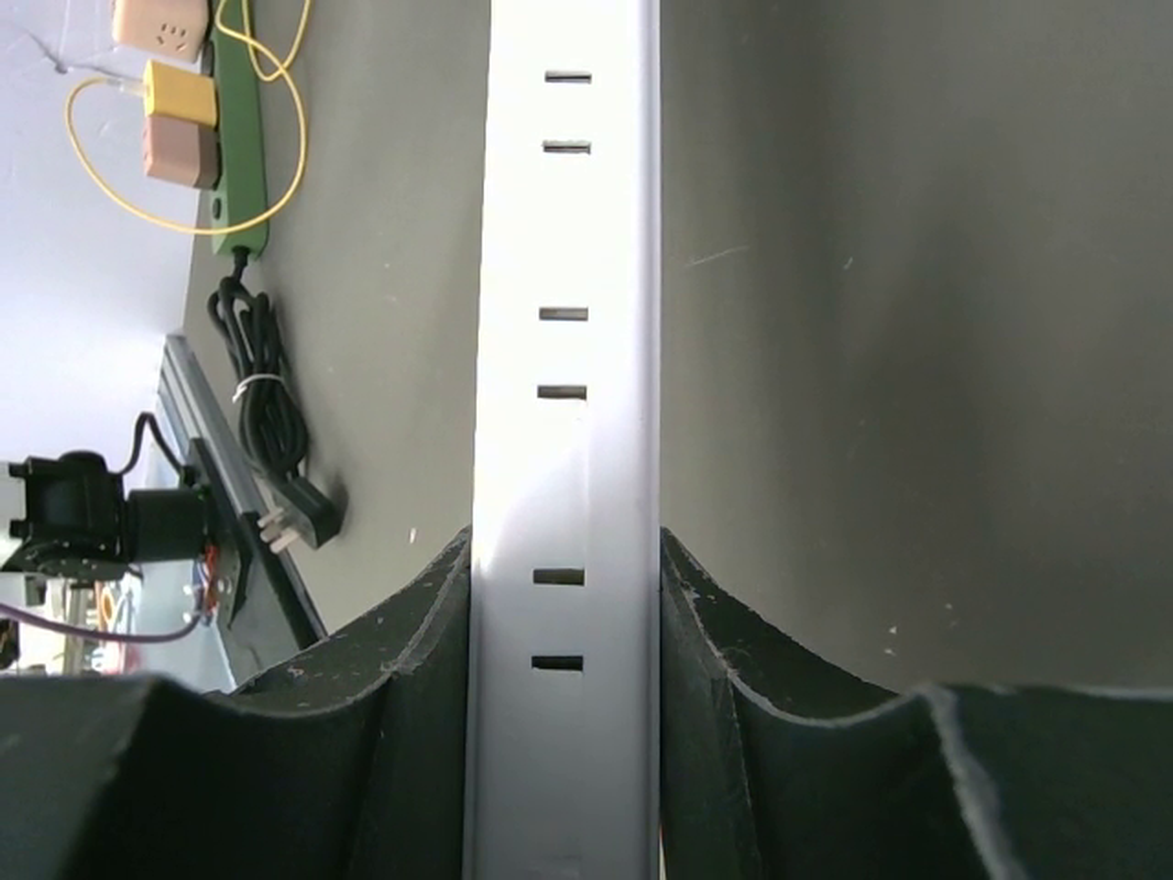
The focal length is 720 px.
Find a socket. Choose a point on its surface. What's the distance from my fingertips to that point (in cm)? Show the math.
Where the fingertips would meet: at (568, 543), depth ≈ 14.9 cm
Socket: at (169, 28), depth ≈ 54.2 cm
Forward = object depth - fingertip depth = 54.2 - 14.9 = 39.3 cm
Right of the fingertips ≈ -31.5 cm
Down from the fingertips ≈ -33.9 cm
Total distance = √(forward² + right² + down²) = √(39.3² + (-31.5)² + (-33.9)²) = 60.7 cm
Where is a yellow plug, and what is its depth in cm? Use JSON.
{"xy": [180, 92], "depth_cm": 52.1}
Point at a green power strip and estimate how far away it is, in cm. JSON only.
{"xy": [242, 193], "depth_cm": 52.8}
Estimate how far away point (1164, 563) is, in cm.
13.2
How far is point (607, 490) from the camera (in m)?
0.11
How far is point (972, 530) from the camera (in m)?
0.16
